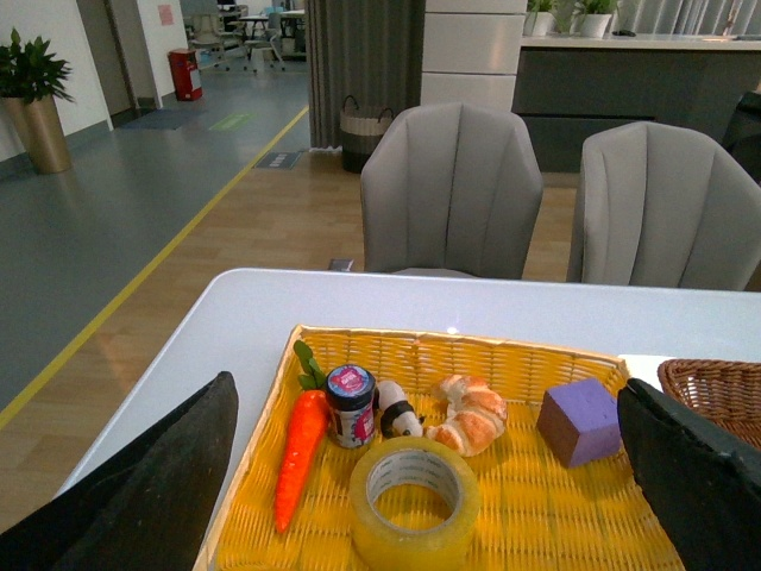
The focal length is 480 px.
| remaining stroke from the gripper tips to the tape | 139 millimeters. |
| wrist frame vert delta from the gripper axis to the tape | 276 millimeters down. |
